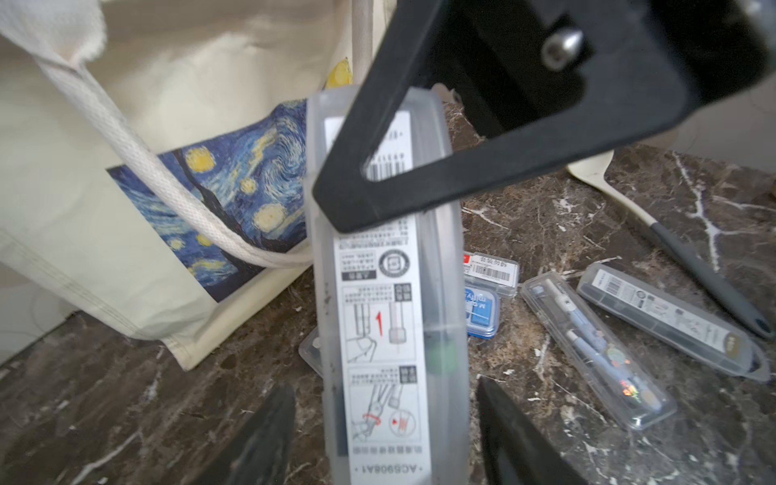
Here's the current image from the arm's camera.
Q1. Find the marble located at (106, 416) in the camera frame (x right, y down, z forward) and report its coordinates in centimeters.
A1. [-27.7, 16.3, 26.9]

